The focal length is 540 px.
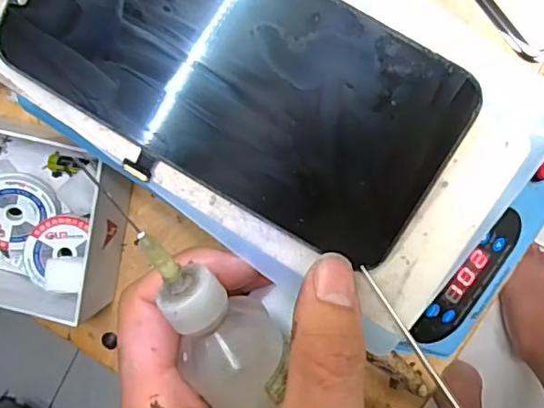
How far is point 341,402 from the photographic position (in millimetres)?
164

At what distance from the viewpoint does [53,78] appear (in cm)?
19.1

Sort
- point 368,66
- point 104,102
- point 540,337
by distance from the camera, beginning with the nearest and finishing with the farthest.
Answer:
point 368,66 → point 104,102 → point 540,337

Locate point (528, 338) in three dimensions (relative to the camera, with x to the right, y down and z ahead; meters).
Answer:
(0.431, 0.223, 0.913)

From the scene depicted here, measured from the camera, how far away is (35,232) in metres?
0.339

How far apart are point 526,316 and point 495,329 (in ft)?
0.339

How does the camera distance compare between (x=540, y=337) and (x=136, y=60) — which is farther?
(x=540, y=337)

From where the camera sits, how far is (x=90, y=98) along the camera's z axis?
189mm

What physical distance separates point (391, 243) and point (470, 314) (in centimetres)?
11.5

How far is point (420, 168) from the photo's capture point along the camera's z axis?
0.172 meters

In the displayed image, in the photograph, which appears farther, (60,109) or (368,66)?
(60,109)

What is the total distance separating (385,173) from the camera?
17.5cm

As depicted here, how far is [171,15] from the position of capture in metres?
0.177

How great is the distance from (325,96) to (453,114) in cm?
4.1

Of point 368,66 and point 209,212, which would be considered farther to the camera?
point 209,212

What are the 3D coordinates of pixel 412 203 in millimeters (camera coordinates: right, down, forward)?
(46, 0, 177)

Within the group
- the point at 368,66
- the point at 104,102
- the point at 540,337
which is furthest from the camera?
the point at 540,337

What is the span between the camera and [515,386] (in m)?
1.014

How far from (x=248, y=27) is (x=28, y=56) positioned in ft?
0.262

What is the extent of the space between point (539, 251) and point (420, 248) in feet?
2.938

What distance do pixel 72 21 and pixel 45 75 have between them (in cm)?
2.2

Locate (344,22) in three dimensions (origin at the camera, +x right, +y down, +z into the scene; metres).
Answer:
(0.023, -0.057, 0.166)

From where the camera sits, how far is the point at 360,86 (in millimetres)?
170
